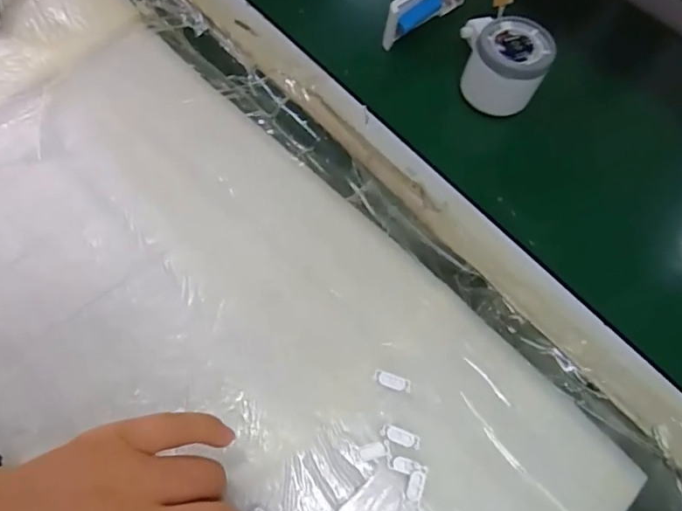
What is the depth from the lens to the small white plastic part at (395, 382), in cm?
31.1
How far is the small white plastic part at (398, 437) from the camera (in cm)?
29.8
